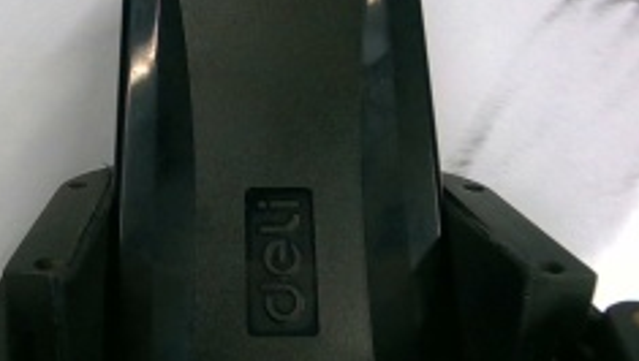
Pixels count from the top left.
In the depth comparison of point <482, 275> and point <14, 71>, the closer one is point <482, 275>.
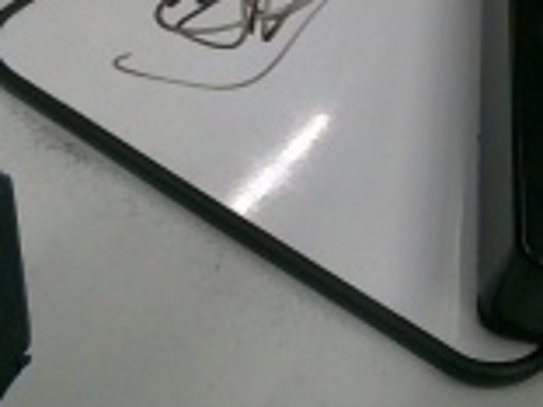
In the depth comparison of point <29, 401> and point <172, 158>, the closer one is point <29, 401>.
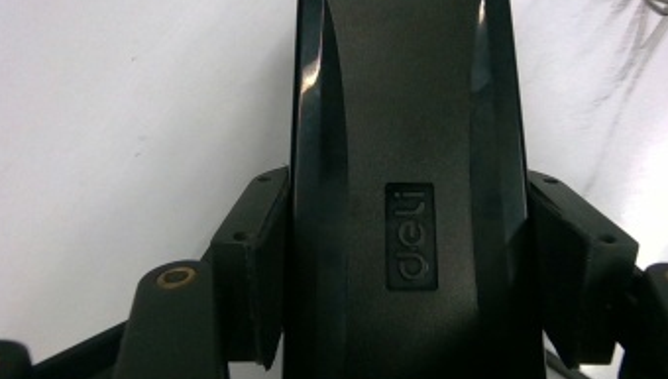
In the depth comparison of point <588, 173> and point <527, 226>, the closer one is point <527, 226>.
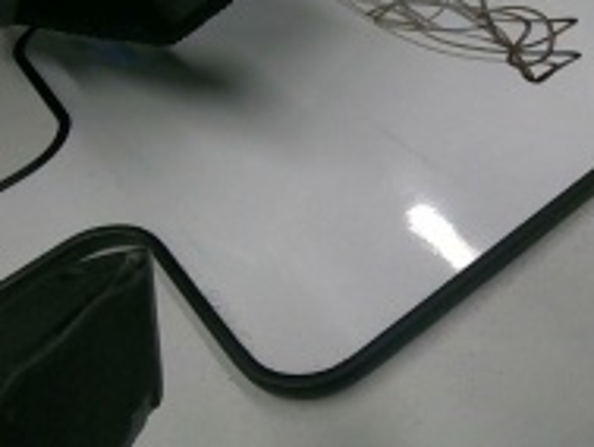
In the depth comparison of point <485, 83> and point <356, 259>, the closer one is point <356, 259>.
